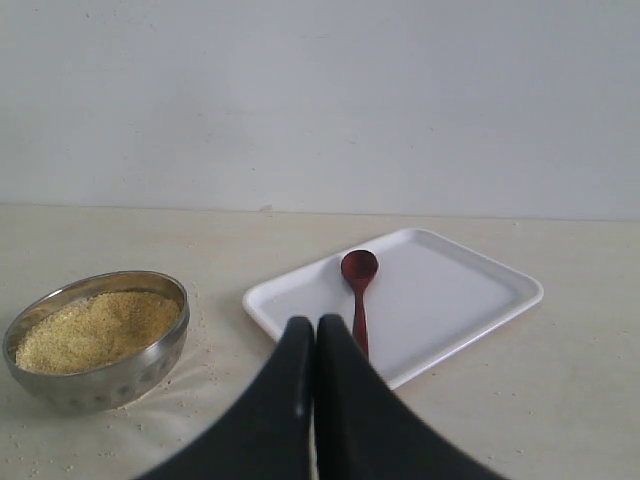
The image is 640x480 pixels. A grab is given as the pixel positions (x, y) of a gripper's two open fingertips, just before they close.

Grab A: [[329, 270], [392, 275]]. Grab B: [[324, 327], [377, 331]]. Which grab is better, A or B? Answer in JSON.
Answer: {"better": "A", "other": "slips"}

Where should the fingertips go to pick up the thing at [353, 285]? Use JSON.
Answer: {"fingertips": [[329, 282], [387, 285]]}

